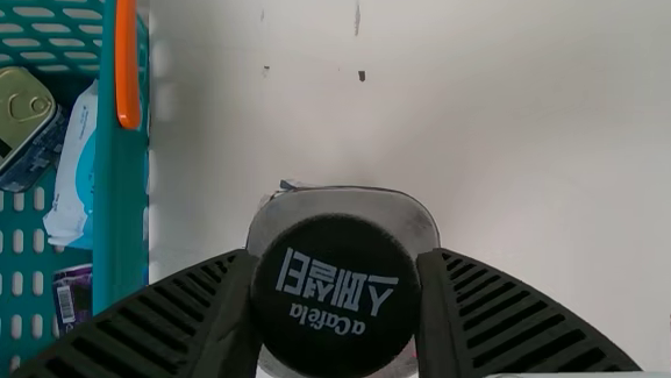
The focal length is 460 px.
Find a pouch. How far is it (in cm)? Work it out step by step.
Position in the image: (77, 171)
Edges: (67, 245), (73, 104)
Span in the image = √((73 - 67)² + (245 - 104)²) = 141 px
Physical span ≈ 11.6 cm
Distance = focal length · physical span / span in the image = 460 · 11.6 / 141 = 37.8 cm
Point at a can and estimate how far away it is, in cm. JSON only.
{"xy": [25, 114], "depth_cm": 35.9}
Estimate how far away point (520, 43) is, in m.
0.287
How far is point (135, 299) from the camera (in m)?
0.096
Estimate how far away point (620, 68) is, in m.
0.288
